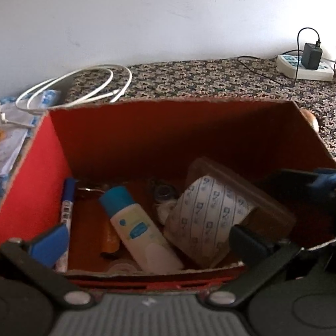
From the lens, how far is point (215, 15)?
54.9 centimetres

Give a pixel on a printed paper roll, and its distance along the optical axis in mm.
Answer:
(209, 214), 205 mm

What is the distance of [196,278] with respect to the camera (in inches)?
5.03

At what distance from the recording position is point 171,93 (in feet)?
1.634

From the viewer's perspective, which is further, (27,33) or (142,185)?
(27,33)

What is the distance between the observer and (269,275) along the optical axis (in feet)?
0.233

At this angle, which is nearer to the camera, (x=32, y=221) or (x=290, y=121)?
(x=32, y=221)

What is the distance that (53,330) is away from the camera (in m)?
0.043

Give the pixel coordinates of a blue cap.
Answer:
[117,200]

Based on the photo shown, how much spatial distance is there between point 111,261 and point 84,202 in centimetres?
8.9

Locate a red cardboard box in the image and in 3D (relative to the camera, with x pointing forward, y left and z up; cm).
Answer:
(27, 184), at (19.9, 12.7, -1.5)

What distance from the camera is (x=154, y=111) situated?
0.862 ft

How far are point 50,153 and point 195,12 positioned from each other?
20.44 inches

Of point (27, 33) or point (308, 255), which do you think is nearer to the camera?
point (308, 255)

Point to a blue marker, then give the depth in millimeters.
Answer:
(67, 207), 273 millimeters

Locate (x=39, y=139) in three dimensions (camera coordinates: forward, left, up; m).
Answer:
(0.224, 0.129, 0.029)

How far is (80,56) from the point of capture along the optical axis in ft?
1.903

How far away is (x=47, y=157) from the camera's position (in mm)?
243

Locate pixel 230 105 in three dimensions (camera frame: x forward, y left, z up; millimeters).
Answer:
(259, -69, 67)

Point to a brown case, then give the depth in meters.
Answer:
[259,197], 0.244 meters

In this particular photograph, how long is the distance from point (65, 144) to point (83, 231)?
0.107 m

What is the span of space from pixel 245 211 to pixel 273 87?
0.420 metres
